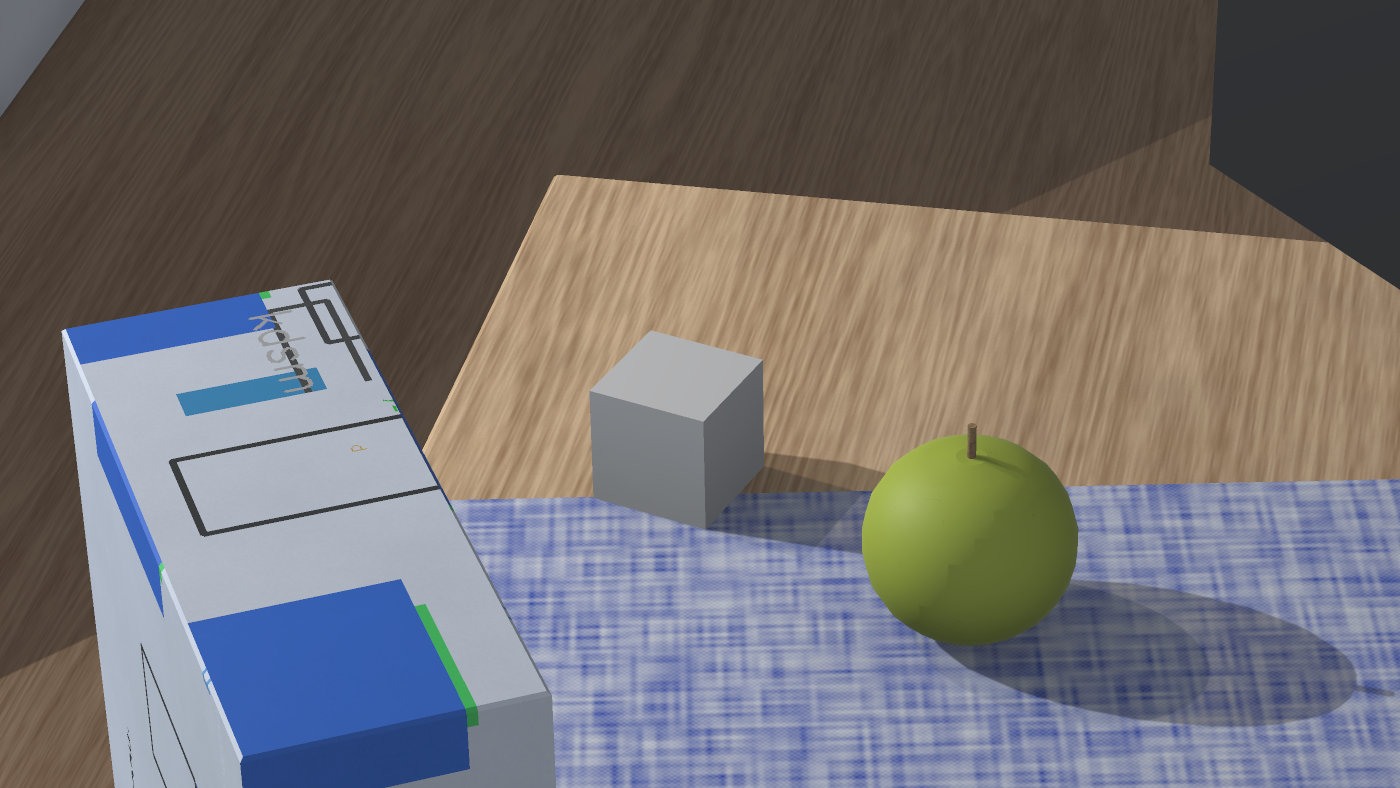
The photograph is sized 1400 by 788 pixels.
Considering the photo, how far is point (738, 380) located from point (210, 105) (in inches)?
65.57

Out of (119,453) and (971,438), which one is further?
(971,438)

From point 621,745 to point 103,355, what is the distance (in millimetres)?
276

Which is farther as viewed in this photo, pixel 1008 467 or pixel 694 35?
pixel 694 35

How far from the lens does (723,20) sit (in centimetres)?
293.0

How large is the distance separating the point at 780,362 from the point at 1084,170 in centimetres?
146.5

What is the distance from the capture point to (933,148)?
2769mm

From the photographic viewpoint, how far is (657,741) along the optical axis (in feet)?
3.725

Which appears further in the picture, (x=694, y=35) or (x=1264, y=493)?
(x=694, y=35)

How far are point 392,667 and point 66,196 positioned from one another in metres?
1.972

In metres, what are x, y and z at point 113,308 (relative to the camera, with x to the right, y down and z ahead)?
(-0.367, -0.053, 2.614)

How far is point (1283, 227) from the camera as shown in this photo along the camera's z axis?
2674 millimetres

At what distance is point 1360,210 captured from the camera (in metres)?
1.082

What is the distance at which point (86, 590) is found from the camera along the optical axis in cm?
235.5

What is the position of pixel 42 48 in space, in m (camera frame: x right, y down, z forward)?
(-0.454, -0.239, 2.889)

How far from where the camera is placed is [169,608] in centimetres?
83.2

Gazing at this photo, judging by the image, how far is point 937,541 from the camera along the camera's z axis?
1137 mm
